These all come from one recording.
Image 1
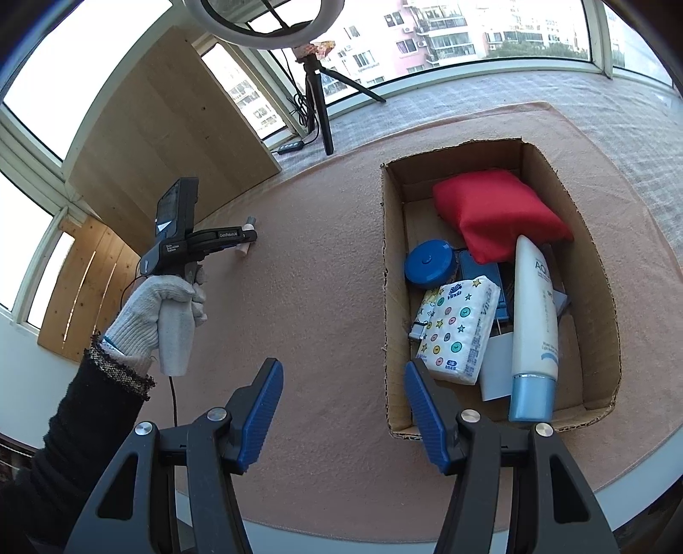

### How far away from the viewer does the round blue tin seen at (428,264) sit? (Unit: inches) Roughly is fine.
Roughly 9 inches

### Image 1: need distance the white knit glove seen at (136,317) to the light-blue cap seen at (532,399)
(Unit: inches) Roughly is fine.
Roughly 14 inches

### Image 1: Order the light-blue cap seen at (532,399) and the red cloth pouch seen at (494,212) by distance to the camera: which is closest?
The light-blue cap

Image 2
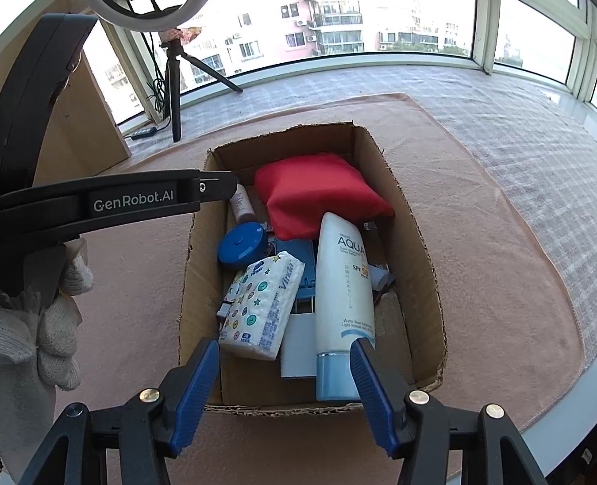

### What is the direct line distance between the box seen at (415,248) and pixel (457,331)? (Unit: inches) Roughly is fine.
Roughly 3 inches

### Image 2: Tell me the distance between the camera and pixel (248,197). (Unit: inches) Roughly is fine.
Roughly 12 inches

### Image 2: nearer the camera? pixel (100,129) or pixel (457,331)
Pixel (457,331)

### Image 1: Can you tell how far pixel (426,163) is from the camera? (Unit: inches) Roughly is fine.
Roughly 10 inches

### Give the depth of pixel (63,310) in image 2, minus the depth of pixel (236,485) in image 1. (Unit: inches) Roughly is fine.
-6 inches

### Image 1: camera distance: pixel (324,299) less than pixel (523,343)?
No

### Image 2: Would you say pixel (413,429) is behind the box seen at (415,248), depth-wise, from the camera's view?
No

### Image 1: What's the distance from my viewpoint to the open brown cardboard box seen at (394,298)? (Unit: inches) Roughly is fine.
Roughly 8 inches

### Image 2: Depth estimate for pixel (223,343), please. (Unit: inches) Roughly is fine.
Roughly 7 inches

